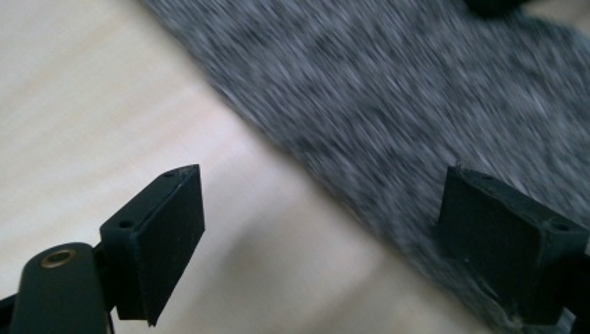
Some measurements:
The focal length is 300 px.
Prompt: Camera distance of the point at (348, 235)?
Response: 5.7 inches

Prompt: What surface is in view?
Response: a pale wood-grain surface

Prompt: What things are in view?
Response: fuzzy grey fabric, part of a dark object at the top right

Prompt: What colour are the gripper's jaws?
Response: The gripper's jaws are black.

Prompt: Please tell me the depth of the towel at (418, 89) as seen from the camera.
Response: 6.1 inches

